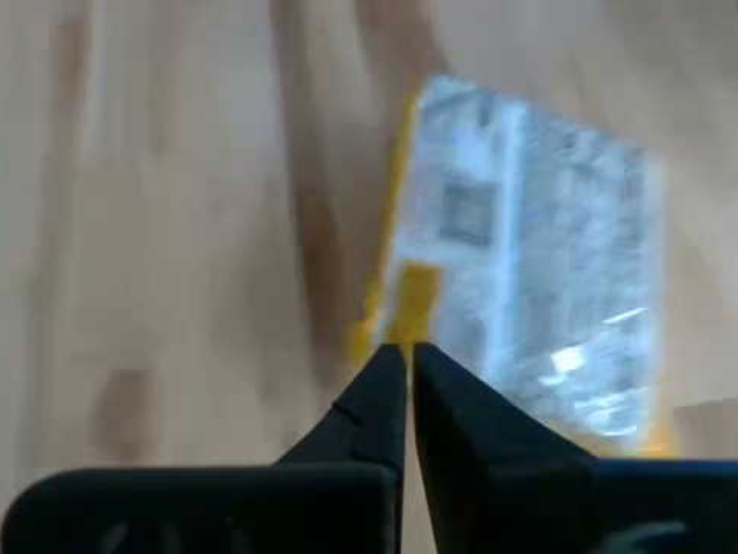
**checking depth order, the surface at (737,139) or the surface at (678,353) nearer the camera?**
The surface at (678,353) is the nearer one.

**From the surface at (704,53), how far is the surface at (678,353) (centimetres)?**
That's roughly 19cm.

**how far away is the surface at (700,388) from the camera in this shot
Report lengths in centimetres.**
Roughly 19cm from the viewpoint.

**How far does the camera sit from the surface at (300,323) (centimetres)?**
Roughly 19cm.

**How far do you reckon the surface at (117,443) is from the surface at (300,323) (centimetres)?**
approx 7cm

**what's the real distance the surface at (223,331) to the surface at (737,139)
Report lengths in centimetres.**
I get 26cm.

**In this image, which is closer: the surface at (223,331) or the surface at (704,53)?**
The surface at (223,331) is nearer the lens.

